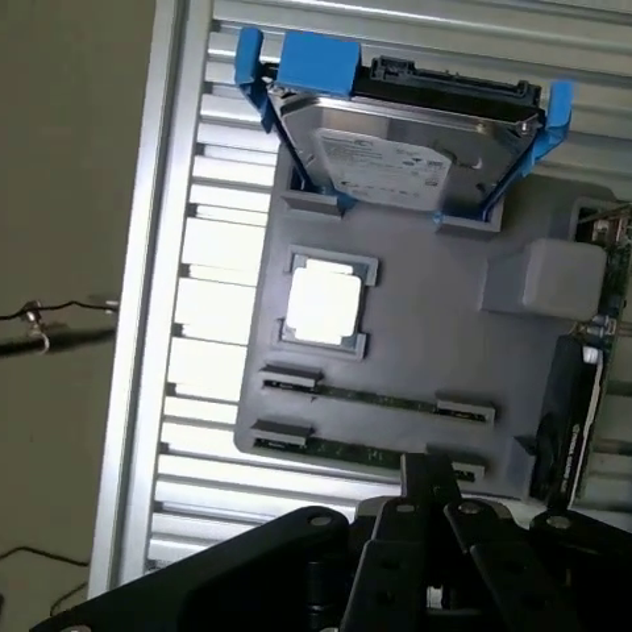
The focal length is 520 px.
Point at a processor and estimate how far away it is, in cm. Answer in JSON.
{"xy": [324, 303], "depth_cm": 31.9}
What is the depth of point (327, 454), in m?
0.318
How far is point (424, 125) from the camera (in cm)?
18.8
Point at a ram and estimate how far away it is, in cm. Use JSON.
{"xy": [370, 398], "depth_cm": 32.7}
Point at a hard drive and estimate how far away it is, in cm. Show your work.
Location: (414, 150)
Opposite edges: (254, 104), (537, 160)
Size in pixels = sqrt((537 - 254)**2 + (160 - 104)**2) = 288 px
Physical size ~ 11.1 cm
Distance from the camera = focal length * physical size / size in pixels = 520 * 11.1 / 288 = 20.0 cm
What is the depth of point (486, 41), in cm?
33.5
